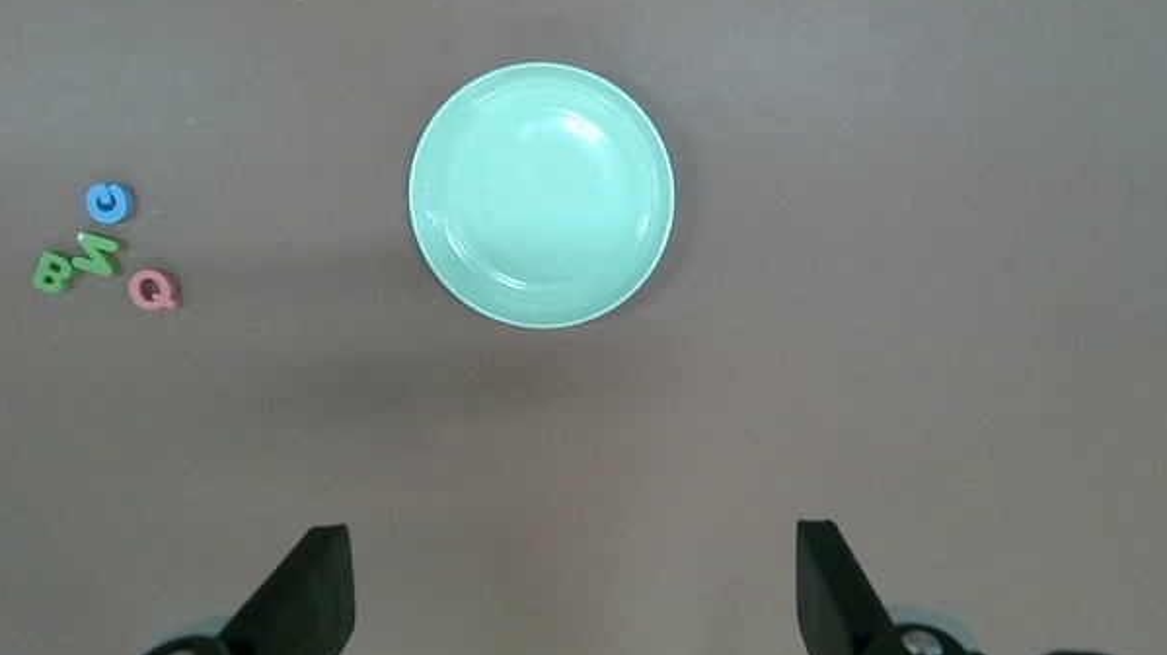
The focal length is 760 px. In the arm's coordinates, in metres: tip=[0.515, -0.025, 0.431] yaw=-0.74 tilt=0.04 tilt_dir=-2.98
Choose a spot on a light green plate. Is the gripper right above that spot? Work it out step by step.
Light green plate: pixel (538, 190)
Going straight down, the gripper lands at: (618, 256)
Error right in the image ≈ -0.062 m
Error up in the image ≈ 0.052 m
Image right, in the arm's axes = (cos(yaw), sin(yaw)) = (cos(-0.74), sin(-0.74)) = (0.738, -0.674)
Image up, in the arm's axes = (-sin(yaw), cos(yaw)) = (0.674, 0.738)
Move = error right * image right + error up * image up = -0.062 * (0.738, -0.674) + 0.052 * (0.674, 0.738) = (-0.011, 0.080) m
Goal = tip + move = (0.515, -0.025) + (-0.011, 0.080) = (0.504, 0.055) m
Distance to move = sqrt((-0.011)^2 + 0.080^2) = 0.081 m
Lined up (within 0.02 m)? 0.081 >= 0.02, so no
